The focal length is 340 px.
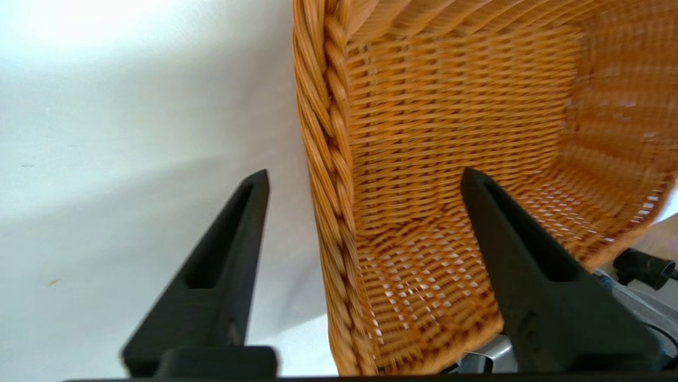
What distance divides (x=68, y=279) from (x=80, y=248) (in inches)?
0.66

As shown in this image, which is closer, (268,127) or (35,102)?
(35,102)

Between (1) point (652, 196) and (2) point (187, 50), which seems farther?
(1) point (652, 196)

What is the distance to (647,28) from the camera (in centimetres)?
23.5

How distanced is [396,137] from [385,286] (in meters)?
0.09

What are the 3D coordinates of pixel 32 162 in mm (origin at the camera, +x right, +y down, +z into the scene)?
(-126, -13, 137)

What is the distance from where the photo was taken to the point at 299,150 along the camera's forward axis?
7.64 inches

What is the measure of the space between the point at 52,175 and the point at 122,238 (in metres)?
0.04

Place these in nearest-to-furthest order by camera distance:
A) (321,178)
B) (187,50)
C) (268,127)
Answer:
(321,178) → (187,50) → (268,127)

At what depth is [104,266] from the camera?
0.539 ft

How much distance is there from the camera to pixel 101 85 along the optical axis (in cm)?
13.9

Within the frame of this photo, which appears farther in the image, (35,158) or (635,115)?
(635,115)

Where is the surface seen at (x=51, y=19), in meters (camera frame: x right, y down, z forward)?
(-0.108, -0.065, 0.125)

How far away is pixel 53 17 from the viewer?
125 mm

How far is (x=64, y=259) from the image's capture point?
0.508 ft

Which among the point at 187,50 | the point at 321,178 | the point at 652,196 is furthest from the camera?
the point at 652,196

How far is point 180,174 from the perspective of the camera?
16.7cm

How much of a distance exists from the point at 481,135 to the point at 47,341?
0.910ft

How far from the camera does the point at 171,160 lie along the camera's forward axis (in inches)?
6.40

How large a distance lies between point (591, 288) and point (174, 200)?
0.558ft

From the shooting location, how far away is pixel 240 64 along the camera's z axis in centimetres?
16.3

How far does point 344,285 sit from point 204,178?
0.09 m

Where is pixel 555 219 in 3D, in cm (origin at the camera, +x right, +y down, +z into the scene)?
(15.8, 1.8, 25.4)
